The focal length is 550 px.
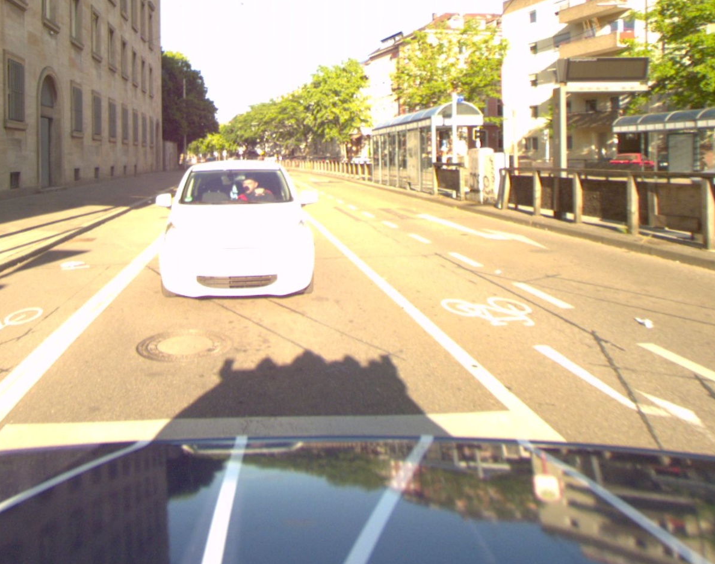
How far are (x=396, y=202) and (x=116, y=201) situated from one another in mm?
9414

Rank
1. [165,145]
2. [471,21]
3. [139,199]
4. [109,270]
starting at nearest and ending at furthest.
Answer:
[109,270] → [139,199] → [471,21] → [165,145]

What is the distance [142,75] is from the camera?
35.4 metres

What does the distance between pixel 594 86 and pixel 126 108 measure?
90.3 ft

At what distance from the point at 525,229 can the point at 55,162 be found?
1746cm

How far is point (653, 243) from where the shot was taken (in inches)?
377

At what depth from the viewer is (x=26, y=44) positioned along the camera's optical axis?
15427 mm

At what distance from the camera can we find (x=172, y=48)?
61.2 meters

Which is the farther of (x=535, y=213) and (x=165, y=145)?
(x=165, y=145)

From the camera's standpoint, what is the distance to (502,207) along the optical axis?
14303mm

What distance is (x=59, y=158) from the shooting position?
64.6 feet

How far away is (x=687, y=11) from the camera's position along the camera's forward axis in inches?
1224

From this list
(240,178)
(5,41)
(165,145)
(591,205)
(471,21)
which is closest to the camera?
(240,178)

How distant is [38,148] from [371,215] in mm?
12222

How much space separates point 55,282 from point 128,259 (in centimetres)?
169

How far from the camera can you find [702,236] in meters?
8.58

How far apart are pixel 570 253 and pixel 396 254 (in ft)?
8.40

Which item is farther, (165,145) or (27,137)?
(165,145)

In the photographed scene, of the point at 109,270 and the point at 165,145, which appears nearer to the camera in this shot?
the point at 109,270

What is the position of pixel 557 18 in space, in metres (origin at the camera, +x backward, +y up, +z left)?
(-46.07, 21.72, -16.18)

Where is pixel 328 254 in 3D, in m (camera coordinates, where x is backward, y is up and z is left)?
(-9.10, 0.45, 0.53)

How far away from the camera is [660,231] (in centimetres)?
926

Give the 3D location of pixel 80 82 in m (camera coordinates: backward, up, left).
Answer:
(-21.52, 8.69, 12.35)
